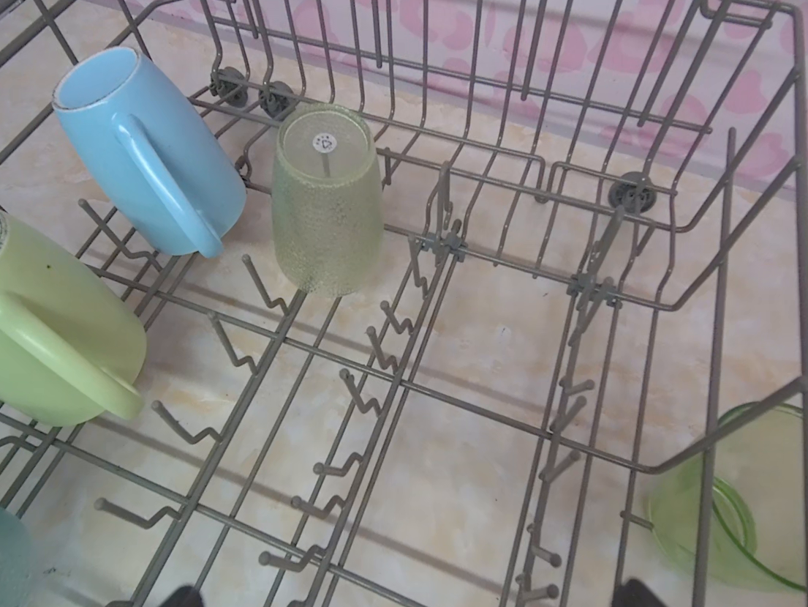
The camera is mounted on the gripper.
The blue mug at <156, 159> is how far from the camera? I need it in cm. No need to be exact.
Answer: 29cm.
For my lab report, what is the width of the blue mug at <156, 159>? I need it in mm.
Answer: 74mm.
